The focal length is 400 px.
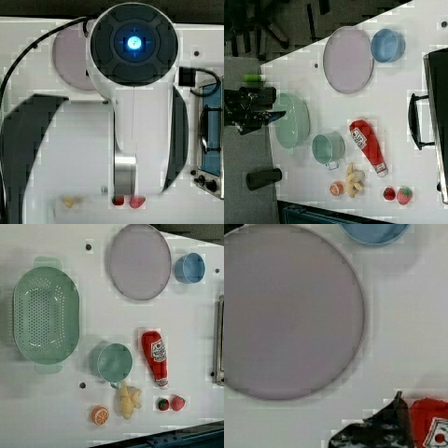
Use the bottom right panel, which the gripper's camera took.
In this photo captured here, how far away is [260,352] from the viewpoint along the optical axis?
0.56m

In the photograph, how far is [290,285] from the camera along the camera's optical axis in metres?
0.55

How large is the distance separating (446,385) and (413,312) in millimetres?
115

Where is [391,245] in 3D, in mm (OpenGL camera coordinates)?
(80, 131, -578)

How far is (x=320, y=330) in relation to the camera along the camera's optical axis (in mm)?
553

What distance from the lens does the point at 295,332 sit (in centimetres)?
55.4

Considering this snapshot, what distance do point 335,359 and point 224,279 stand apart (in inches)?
7.01

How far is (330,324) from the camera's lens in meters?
0.55

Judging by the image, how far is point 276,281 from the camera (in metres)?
0.55

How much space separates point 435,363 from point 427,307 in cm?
8.2

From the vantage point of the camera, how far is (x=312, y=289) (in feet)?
1.80

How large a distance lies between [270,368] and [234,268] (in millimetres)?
138

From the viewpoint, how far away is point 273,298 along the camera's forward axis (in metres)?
0.55

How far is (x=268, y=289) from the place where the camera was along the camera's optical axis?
0.55 meters

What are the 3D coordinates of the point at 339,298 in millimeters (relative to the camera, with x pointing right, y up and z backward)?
(5, 51, -549)

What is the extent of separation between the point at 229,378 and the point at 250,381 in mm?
27

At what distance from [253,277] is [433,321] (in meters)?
0.25

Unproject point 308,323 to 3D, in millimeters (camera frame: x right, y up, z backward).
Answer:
(-37, 17, -553)
